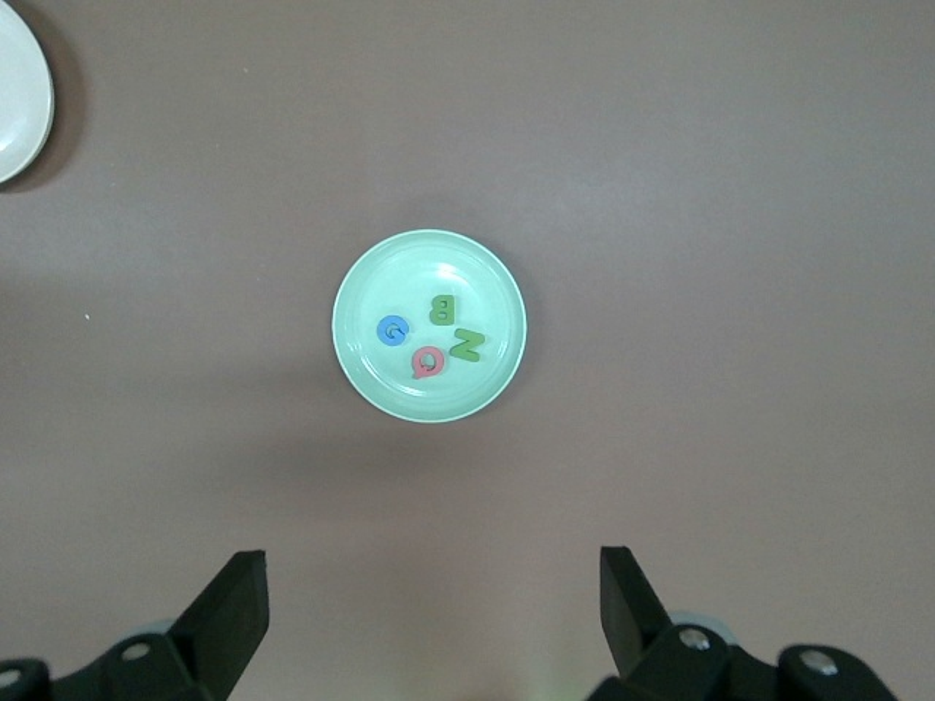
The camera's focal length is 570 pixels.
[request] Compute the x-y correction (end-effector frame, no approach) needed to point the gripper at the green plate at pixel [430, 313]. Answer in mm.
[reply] left 28 mm, up 51 mm
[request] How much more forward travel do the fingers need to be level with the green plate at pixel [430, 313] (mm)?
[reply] 441 mm
